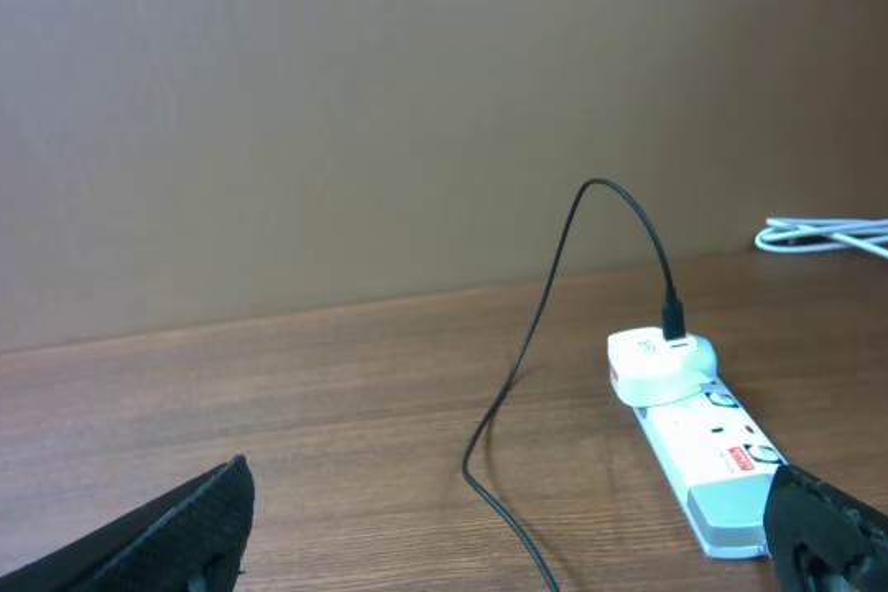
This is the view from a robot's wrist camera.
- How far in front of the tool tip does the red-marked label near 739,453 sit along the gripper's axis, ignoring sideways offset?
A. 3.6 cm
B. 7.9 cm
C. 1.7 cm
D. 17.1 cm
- D. 17.1 cm
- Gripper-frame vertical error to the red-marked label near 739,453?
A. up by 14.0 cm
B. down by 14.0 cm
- B. down by 14.0 cm
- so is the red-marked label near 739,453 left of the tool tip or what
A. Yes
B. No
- B. No
